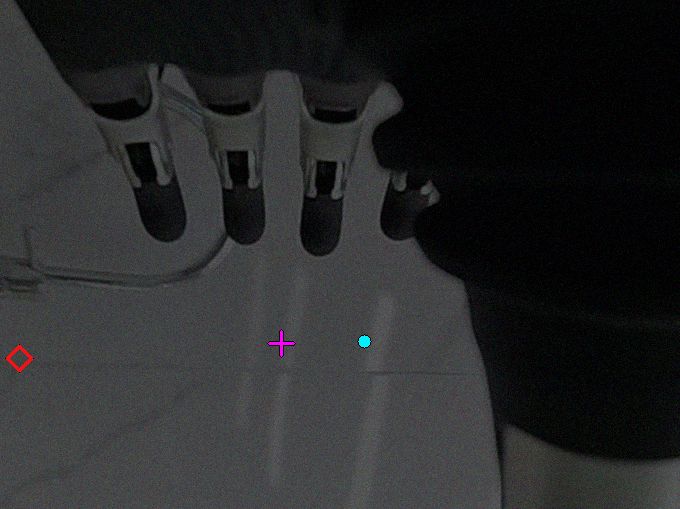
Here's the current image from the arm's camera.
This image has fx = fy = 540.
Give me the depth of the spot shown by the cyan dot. 34.2 inches
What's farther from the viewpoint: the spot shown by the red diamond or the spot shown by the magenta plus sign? The spot shown by the magenta plus sign
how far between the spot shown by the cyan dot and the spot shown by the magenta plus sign 5.6 inches
